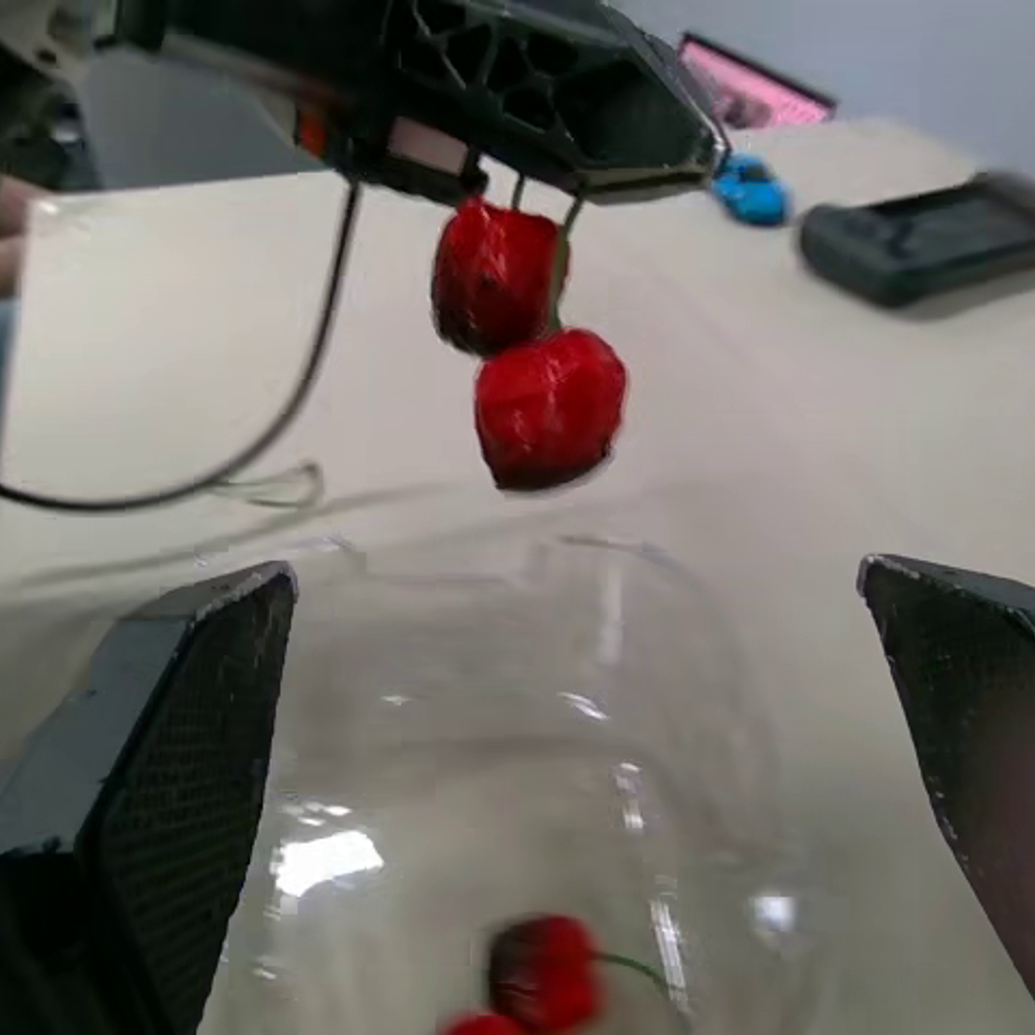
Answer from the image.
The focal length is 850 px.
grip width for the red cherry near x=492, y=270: 21 millimetres.
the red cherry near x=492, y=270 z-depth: 140 millimetres.
